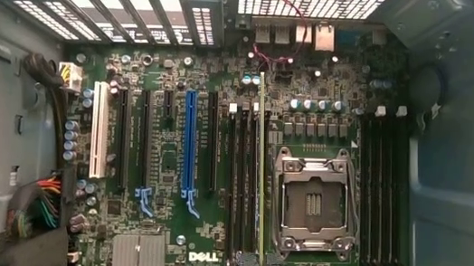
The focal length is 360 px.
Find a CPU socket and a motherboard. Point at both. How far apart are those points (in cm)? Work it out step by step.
CPU socket: at (313, 200), depth: about 33.1 cm
Motherboard: at (201, 175), depth: about 33.1 cm
Offset across the image: about 10.7 cm
Depth offset = 33.1 - 33.1 = 0.0 cm
Total distance = sqrt(offset across the image^2 + depth offset^2) = sqrt(10.7^2 + 0.0^2) = 10.7 cm
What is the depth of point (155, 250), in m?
0.317
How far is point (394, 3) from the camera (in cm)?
26.9
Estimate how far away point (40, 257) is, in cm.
25.5
